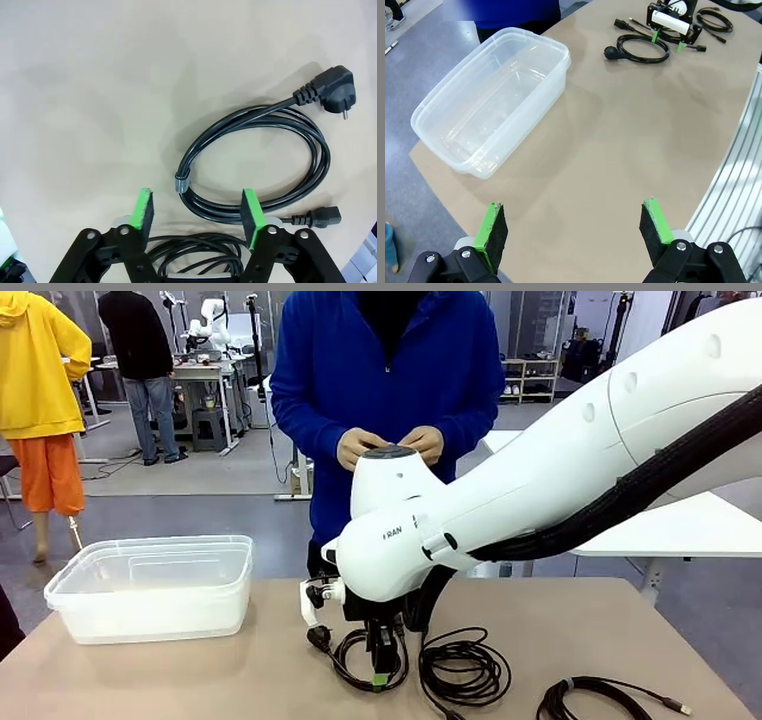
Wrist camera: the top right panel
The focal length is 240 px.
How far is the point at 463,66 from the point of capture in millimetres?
492

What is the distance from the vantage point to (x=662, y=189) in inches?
17.70

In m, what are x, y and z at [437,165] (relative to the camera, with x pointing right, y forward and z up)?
(-0.312, 0.499, -0.056)

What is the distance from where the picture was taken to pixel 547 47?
50.4 centimetres

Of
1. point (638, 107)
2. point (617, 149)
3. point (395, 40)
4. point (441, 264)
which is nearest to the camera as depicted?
point (441, 264)

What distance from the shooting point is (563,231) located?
16.70 inches

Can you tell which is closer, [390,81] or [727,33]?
[727,33]

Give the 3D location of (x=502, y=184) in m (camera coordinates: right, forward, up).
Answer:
(-0.143, 0.473, -0.086)

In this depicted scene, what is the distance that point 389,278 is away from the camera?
1.131 m

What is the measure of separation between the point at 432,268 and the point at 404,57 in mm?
2898

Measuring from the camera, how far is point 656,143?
0.496 m

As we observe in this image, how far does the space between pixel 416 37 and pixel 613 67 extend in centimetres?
278.8

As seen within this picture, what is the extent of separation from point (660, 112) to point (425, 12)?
3.426 m

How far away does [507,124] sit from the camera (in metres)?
0.403

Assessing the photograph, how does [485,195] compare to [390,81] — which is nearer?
[485,195]

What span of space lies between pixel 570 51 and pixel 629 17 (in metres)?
0.253

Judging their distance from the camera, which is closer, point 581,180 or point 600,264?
point 600,264

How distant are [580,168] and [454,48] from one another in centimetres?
219.7

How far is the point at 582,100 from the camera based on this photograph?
21.95 inches

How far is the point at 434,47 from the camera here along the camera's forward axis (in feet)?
6.987

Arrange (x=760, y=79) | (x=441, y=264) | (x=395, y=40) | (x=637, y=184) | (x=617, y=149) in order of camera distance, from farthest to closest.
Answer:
(x=395, y=40), (x=760, y=79), (x=617, y=149), (x=637, y=184), (x=441, y=264)

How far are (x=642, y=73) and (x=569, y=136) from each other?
0.255 m

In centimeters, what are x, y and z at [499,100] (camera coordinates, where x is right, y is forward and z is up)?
(-17.6, 56.0, 9.9)
